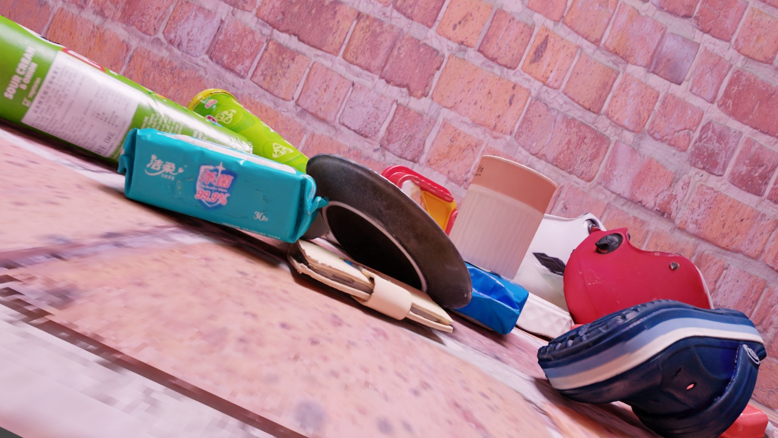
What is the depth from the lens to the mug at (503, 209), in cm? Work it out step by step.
Opposite edges: (521, 165), (477, 266)
True span across the line of sight ≈ 11.7 cm
Span in pixels = √((521 − 477)² + (266 − 165)²) = 110 px
Focal length ≈ 560 px
Depth = focal length × true span ÷ span in pixels = 560 × 11.7 ÷ 110 = 59.6 cm
